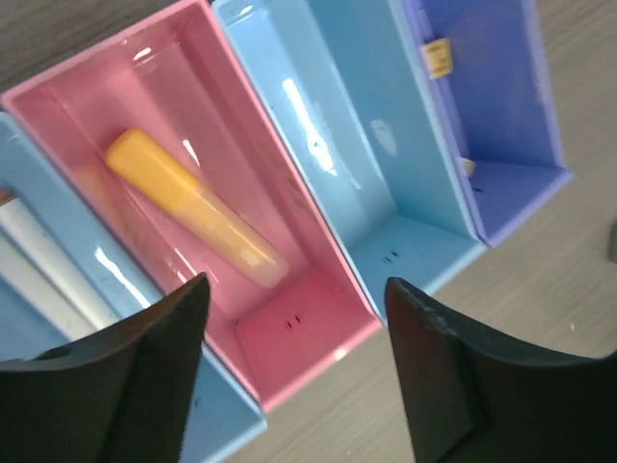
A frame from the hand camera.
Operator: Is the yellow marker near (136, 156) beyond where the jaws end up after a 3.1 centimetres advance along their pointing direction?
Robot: yes
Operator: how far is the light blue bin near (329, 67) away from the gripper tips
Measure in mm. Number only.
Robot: 141
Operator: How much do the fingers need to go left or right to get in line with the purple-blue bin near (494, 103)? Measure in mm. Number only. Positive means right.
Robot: 122
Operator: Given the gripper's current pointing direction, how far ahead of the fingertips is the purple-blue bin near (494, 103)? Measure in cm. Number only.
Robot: 13.4
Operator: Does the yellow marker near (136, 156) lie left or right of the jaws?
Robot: left
